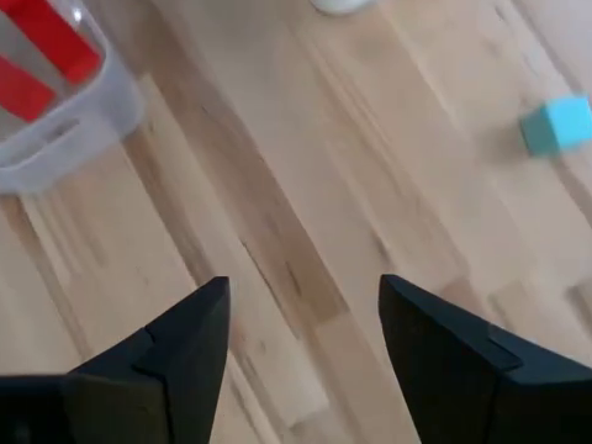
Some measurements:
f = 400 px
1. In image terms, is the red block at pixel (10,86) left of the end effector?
yep
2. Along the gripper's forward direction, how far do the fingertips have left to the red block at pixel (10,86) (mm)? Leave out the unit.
217
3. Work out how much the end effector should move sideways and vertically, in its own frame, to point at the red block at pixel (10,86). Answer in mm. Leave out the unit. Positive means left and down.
208, -47
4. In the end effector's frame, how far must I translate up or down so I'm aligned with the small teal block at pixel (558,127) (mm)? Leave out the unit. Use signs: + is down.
-23
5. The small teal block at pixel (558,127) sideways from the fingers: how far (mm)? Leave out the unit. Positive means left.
-178
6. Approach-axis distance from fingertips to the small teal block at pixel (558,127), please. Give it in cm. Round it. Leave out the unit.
17
